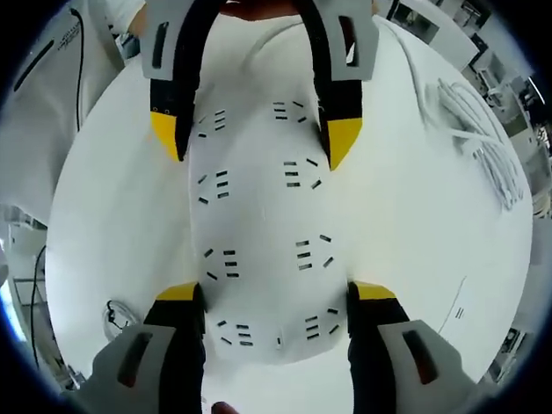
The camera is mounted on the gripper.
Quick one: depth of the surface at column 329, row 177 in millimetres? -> 111 millimetres
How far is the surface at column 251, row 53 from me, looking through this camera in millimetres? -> 153 millimetres
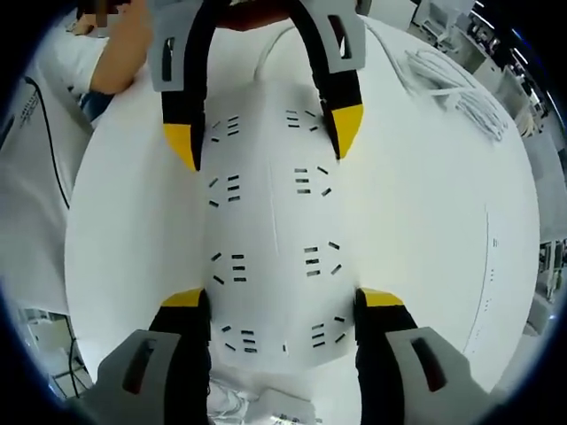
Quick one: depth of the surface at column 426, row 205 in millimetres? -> 130 millimetres
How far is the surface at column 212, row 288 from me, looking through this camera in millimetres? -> 99 millimetres
